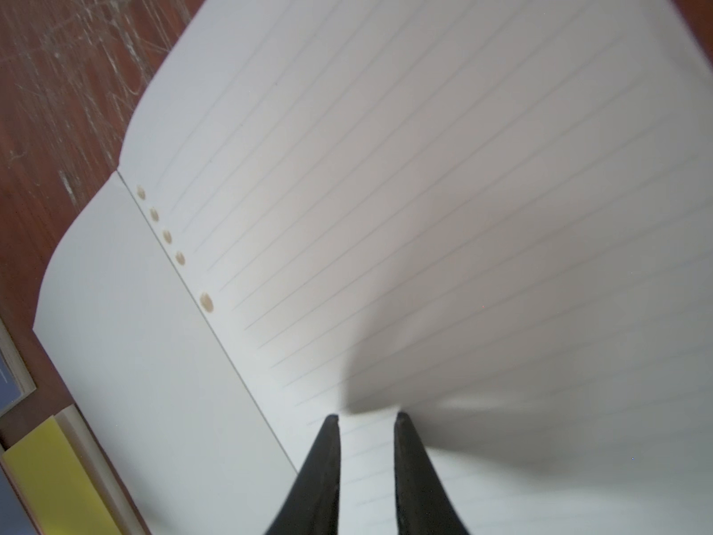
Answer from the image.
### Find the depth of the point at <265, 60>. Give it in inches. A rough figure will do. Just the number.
4

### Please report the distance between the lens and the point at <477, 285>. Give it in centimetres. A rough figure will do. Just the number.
8

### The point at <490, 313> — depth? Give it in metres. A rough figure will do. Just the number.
0.08

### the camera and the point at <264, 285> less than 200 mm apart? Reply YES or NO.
YES

